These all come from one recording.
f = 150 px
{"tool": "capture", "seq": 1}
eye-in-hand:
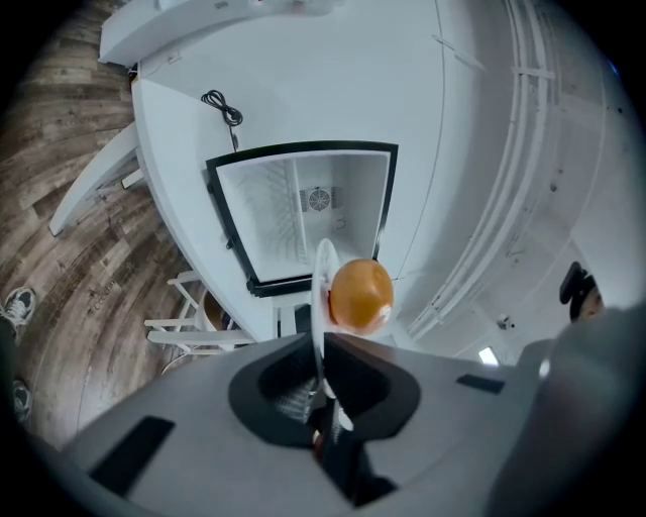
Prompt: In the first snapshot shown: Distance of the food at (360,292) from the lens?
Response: approximately 14.1 cm

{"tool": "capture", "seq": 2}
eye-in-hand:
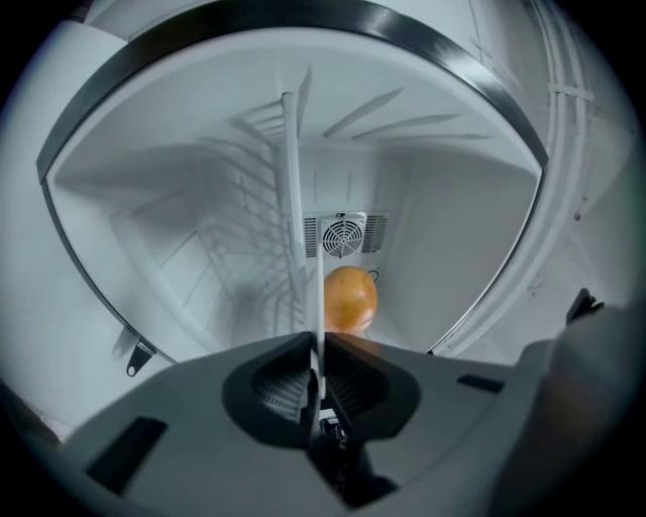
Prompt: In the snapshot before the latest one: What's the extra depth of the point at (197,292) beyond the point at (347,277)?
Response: approximately 85.9 cm

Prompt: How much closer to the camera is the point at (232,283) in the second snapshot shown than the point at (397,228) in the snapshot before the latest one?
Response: 103.4 cm

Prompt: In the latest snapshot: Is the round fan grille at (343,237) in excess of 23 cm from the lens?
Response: yes

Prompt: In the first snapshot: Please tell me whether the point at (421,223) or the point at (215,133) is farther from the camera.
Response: the point at (421,223)

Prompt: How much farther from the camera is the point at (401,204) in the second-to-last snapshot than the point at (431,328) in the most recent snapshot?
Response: 94.4 cm

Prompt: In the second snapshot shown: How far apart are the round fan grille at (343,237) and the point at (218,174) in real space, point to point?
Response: approximately 25.0 cm

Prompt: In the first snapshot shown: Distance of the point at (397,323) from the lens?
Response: approximately 288.0 cm

